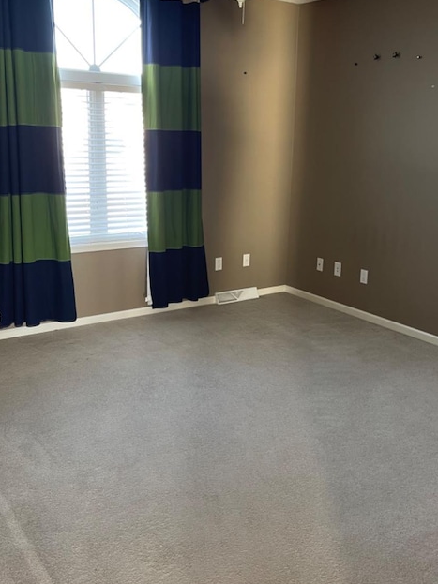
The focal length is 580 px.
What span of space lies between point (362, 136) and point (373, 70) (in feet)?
1.66

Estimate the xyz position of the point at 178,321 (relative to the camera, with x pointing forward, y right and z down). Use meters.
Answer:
(4.67, -0.32, 0.24)

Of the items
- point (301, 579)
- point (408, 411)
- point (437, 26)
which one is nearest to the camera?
point (301, 579)

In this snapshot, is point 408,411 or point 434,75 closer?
point 408,411

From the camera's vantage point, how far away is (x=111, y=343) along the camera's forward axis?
4.19 metres

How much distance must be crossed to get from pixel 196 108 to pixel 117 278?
1498 mm

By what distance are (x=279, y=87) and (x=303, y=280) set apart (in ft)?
5.83

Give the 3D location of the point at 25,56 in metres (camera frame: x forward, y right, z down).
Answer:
(3.82, -1.28, -1.56)

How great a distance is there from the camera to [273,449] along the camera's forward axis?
2842 mm

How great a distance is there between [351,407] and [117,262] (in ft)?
7.33

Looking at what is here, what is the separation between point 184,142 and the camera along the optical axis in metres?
4.60

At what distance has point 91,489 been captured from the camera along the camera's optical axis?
2.51 meters

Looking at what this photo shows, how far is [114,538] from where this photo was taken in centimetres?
222

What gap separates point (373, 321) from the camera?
187 inches

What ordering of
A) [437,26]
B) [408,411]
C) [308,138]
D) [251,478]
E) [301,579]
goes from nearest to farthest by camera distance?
1. [301,579]
2. [251,478]
3. [408,411]
4. [437,26]
5. [308,138]

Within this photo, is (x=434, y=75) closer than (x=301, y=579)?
No

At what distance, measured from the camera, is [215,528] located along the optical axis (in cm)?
228

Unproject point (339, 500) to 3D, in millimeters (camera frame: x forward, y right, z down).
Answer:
(2463, 503, 869)

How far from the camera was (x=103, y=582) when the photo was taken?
2.01 metres

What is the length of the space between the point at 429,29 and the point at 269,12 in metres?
1.49

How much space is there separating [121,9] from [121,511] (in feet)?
11.8

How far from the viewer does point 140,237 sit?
4706 mm

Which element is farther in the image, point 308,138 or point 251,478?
point 308,138
